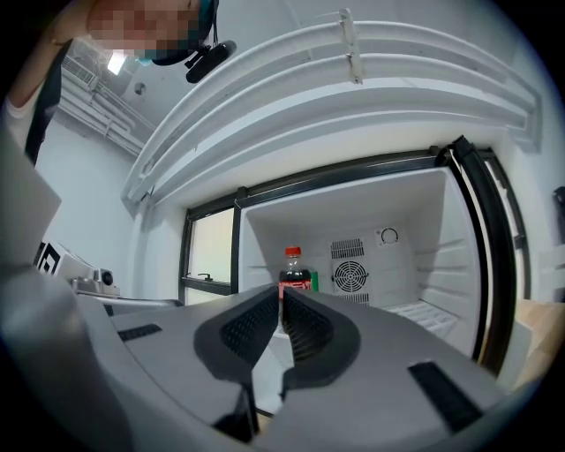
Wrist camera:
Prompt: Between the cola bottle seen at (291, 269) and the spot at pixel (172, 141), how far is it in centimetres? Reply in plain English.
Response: The distance from the spot at pixel (172, 141) to the cola bottle seen at (291, 269) is 137.7 cm.

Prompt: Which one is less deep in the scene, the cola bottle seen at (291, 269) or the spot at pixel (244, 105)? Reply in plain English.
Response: Of the two, the cola bottle seen at (291, 269) and the spot at pixel (244, 105), the one nearest the camera is the cola bottle seen at (291, 269).

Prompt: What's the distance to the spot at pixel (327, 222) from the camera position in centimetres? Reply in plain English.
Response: The spot at pixel (327, 222) sits 30.1 cm from the camera.

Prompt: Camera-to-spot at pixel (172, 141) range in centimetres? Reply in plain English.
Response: The range from the camera to the spot at pixel (172, 141) is 83.3 cm.

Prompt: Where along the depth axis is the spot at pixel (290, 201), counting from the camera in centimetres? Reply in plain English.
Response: The distance from the camera to the spot at pixel (290, 201) is 22.1 cm.

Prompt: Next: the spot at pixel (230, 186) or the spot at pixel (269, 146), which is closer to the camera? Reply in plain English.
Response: Comparing the spot at pixel (230, 186) and the spot at pixel (269, 146), the smaller distance from the camera belongs to the spot at pixel (269, 146).

